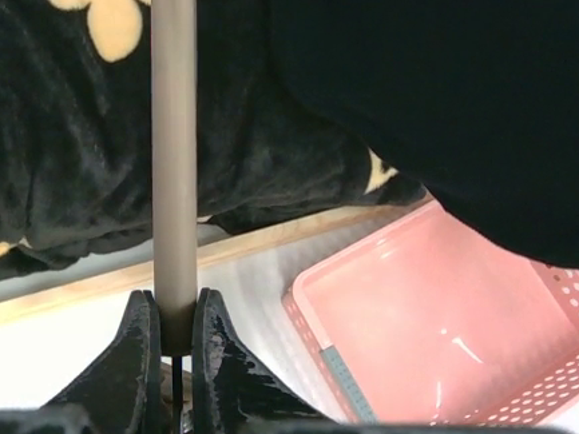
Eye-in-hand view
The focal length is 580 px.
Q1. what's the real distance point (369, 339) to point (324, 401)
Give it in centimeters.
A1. About 7.7 centimeters

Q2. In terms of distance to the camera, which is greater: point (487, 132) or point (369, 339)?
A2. Point (369, 339)

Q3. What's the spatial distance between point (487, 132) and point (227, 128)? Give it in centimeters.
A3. About 19.3 centimeters

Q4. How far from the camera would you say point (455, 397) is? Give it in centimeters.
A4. About 59.7 centimeters

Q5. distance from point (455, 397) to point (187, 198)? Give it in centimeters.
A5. About 53.5 centimeters

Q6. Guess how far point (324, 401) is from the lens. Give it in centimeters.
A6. About 56.0 centimeters

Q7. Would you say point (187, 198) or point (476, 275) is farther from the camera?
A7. Point (476, 275)

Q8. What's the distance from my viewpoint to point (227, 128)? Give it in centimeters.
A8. About 43.9 centimeters

